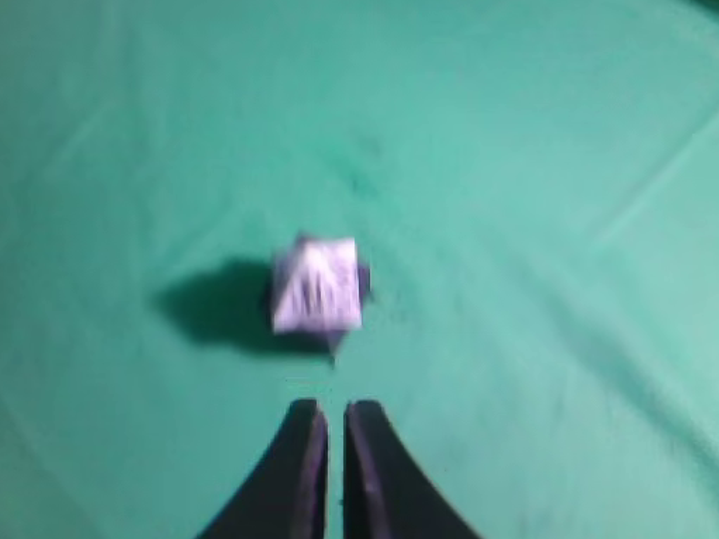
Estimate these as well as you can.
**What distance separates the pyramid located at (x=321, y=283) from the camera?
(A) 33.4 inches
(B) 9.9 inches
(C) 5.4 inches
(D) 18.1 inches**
D

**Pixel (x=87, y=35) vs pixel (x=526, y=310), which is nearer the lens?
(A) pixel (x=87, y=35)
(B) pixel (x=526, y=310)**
B

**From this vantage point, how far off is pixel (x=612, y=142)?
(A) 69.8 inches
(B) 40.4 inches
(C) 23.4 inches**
C

